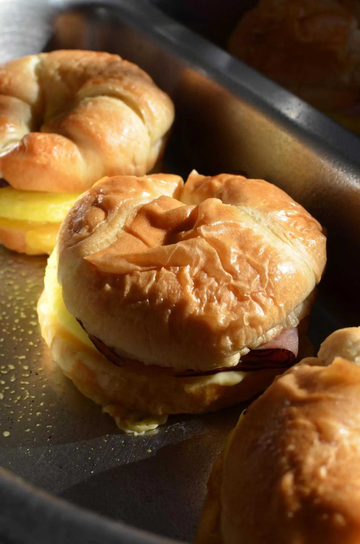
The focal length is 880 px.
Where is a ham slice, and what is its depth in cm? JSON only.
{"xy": [247, 364], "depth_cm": 31.8}
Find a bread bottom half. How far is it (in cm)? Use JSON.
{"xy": [129, 384], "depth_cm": 32.1}
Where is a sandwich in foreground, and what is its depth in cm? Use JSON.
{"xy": [179, 291], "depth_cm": 30.1}
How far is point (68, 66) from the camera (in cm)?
41.5
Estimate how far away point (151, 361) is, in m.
0.308
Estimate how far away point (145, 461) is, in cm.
31.6
